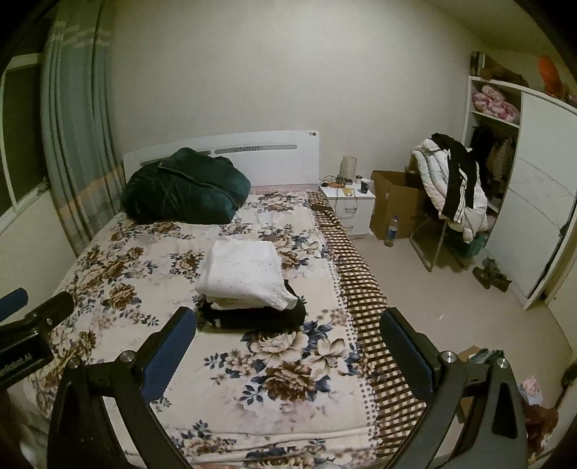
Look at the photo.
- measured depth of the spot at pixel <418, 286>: 5.1 feet
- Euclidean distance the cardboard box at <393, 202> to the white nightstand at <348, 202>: 1.4 feet
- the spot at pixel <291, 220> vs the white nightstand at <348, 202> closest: the spot at pixel <291, 220>
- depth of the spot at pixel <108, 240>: 3.6 feet
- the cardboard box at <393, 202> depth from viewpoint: 5.7 feet
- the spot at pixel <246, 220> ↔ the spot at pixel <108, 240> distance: 3.1 feet
